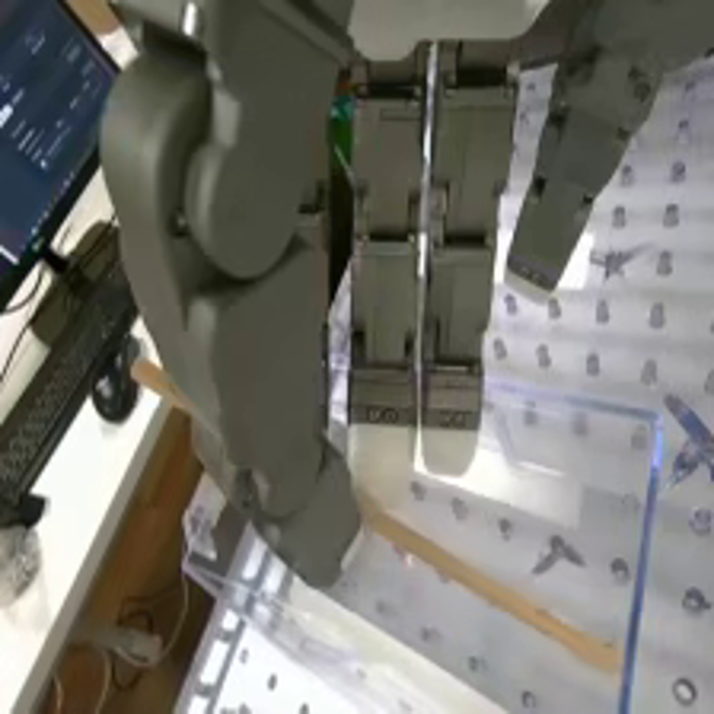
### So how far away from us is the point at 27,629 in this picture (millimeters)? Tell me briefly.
The point at 27,629 is at a depth of 468 millimetres.

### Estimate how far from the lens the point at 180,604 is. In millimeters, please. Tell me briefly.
Looking through the camera, the point at 180,604 is about 1359 millimetres away.

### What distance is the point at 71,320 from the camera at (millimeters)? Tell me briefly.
The estimated depth of the point at 71,320 from the camera is 724 millimetres.

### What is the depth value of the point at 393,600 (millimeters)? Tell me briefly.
Along the camera's viewing axis, the point at 393,600 is 223 millimetres out.

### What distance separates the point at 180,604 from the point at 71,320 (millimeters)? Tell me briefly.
The 3D distance between the point at 180,604 and the point at 71,320 comes to 900 millimetres.

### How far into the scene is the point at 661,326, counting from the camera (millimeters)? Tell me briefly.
Along the camera's viewing axis, the point at 661,326 is 220 millimetres out.

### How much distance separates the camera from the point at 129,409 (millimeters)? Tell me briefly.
The distance from the camera to the point at 129,409 is 539 millimetres.

